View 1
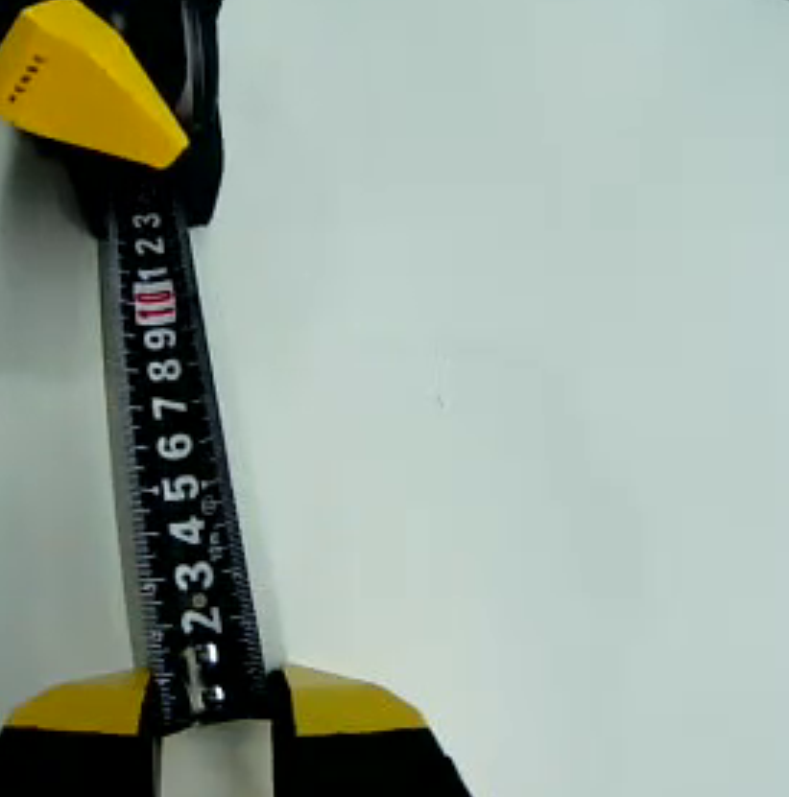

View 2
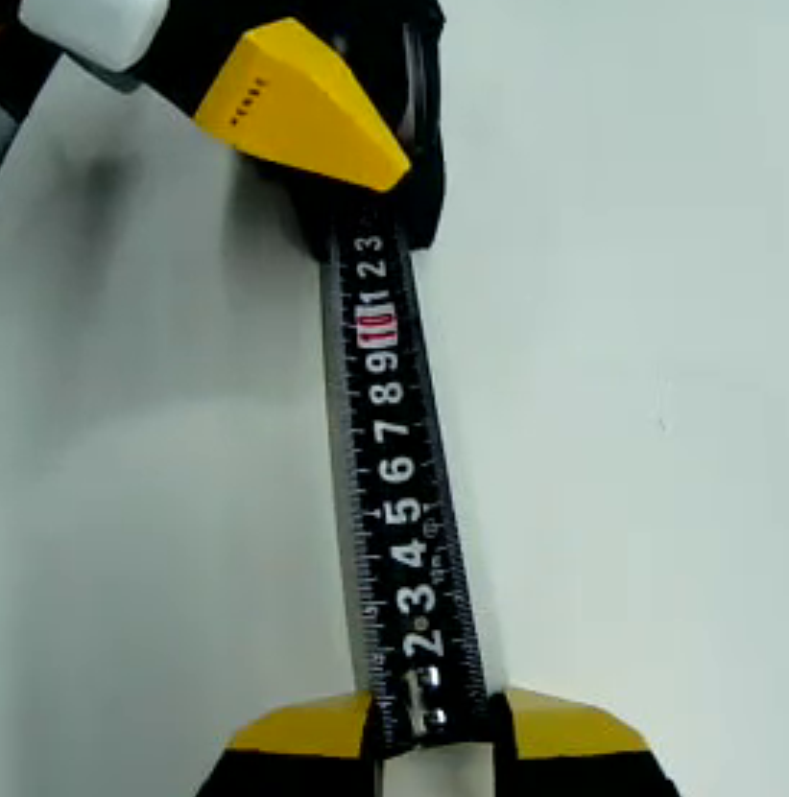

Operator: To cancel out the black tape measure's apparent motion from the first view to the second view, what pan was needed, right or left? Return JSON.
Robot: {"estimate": "right"}
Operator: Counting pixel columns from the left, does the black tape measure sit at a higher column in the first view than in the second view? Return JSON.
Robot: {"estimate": "no"}
